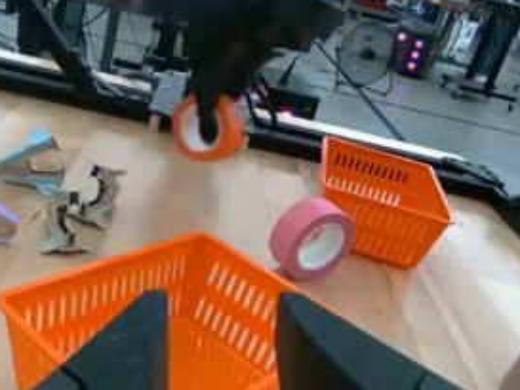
If each half of the frame held a separate inventory, which half's inventory, left or right, would be missing the small orange basket at 404,217? left
Which way should the camera pan to push the small orange basket at 404,217 out of the frame as quickly as possible: right or left? left
